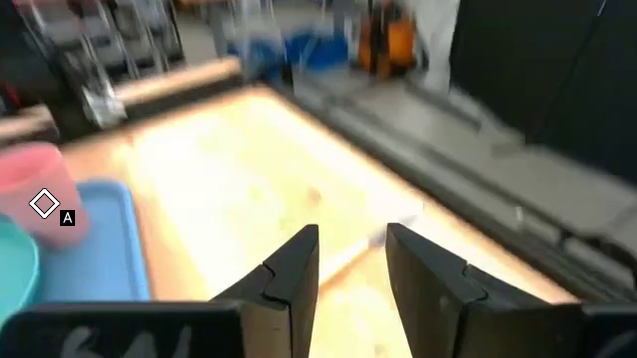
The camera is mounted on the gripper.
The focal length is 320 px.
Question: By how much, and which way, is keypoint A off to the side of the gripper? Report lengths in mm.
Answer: Maybe 317 millimetres left.

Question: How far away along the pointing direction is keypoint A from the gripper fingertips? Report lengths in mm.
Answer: Keypoint A: 225 millimetres.

